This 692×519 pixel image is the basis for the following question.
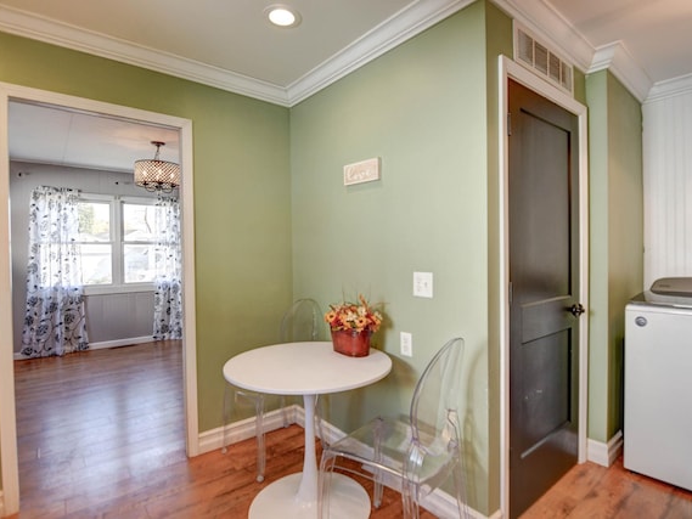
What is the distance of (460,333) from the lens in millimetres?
1802

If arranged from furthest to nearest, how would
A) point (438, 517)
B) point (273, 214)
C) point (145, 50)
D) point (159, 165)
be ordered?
1. point (159, 165)
2. point (273, 214)
3. point (145, 50)
4. point (438, 517)

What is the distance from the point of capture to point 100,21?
2.03 meters

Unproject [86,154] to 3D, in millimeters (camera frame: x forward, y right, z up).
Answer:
(4828, -3137, 1270)

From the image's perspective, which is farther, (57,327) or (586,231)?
(57,327)

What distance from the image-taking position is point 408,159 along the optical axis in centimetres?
203

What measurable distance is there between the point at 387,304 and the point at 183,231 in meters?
1.39

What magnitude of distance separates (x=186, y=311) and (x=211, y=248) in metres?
0.43

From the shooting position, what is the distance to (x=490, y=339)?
171 cm

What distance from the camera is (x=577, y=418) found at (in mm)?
2300

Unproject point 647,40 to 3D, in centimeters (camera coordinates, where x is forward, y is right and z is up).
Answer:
(211, 170, 124)

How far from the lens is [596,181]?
7.63 ft

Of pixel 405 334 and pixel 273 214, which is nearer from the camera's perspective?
pixel 405 334

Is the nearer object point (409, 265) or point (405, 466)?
point (405, 466)

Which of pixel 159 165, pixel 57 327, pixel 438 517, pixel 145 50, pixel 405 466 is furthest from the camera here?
pixel 57 327

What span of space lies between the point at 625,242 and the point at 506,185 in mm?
1381

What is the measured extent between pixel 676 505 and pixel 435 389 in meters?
1.54

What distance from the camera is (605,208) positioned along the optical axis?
229cm

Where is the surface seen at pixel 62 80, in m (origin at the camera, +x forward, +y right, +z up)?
(2.14, -1.52, 0.96)

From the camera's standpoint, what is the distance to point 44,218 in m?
5.20

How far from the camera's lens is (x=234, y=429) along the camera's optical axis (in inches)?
106

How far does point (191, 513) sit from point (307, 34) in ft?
8.45

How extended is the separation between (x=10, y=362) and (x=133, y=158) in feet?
11.9
